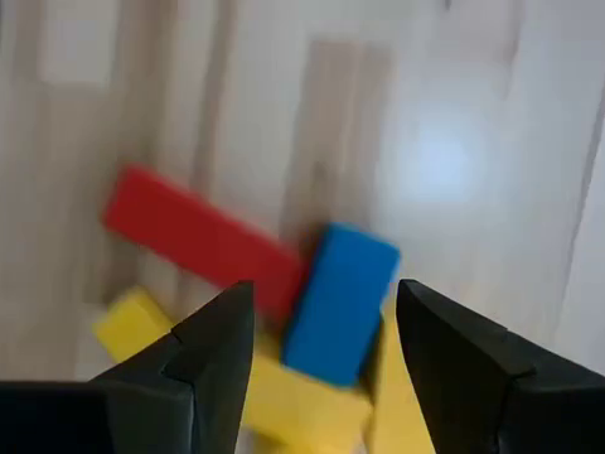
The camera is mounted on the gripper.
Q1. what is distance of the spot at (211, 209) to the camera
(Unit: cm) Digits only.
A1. 17.2

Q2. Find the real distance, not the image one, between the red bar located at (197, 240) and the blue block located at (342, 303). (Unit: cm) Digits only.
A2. 6.5

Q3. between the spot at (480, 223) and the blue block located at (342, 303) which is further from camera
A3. spot at (480, 223)

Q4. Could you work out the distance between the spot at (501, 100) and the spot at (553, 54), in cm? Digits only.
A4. 2.9

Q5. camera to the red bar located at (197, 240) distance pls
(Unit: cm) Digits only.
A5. 17.0

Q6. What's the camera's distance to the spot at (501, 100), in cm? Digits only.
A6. 18.0

